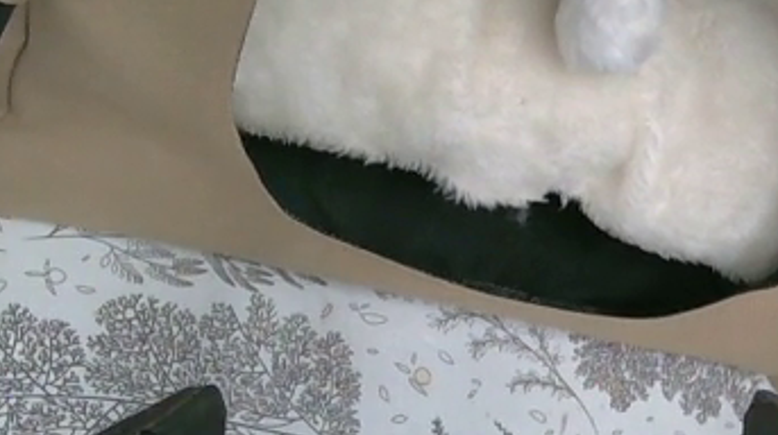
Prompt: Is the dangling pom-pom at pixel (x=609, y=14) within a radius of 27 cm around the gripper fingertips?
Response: Yes.

